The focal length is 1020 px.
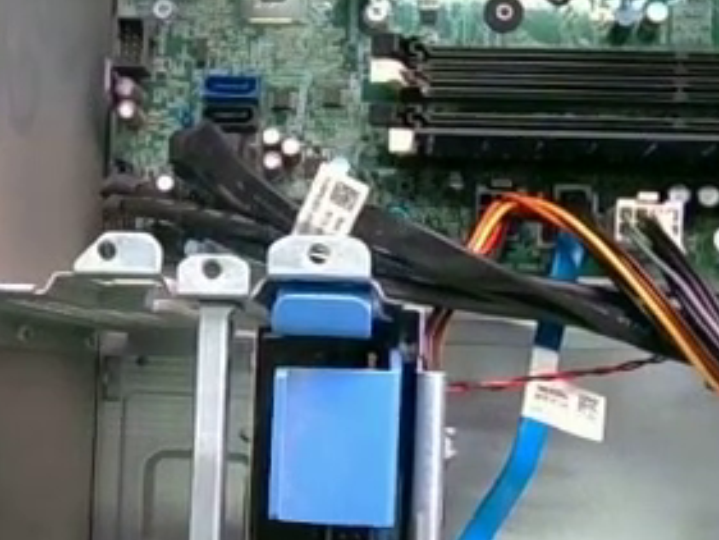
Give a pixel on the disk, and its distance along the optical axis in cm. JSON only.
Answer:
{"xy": [336, 446], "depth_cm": 16.8}

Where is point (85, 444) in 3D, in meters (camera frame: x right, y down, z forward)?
(-0.086, 0.055, 0.311)

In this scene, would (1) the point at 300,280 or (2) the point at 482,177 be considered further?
(2) the point at 482,177

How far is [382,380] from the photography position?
0.558 ft

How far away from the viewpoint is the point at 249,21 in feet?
1.054

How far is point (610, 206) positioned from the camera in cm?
30.6

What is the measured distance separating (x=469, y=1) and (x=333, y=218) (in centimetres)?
11.1

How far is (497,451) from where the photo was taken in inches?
12.53

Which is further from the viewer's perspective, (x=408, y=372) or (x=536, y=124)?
(x=536, y=124)

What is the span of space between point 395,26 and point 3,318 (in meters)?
0.152

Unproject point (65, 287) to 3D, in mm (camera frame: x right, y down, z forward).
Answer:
(-53, 3, 180)

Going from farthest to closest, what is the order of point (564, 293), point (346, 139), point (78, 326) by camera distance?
1. point (346, 139)
2. point (78, 326)
3. point (564, 293)

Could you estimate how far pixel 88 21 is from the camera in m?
0.297

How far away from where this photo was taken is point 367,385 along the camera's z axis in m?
0.170

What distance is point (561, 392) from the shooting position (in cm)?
26.6

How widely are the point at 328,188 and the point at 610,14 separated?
0.422 feet

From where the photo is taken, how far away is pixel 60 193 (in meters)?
0.270

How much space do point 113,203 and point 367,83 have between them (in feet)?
0.292
